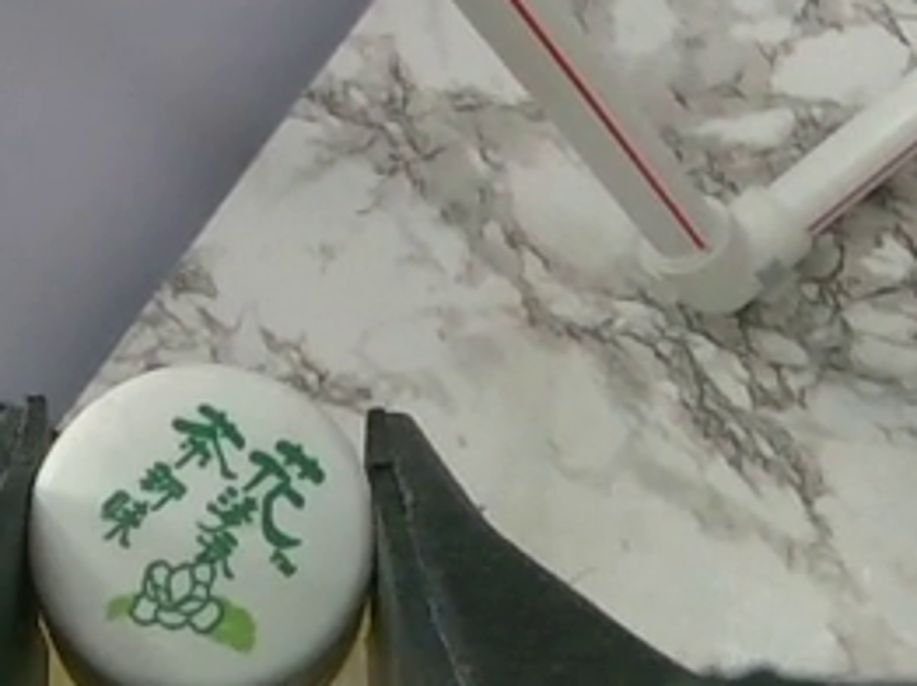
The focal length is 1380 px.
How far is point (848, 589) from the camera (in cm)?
46.1
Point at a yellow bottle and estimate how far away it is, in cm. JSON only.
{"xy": [197, 502], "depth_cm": 12.0}
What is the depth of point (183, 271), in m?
0.733
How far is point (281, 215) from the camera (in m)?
0.710
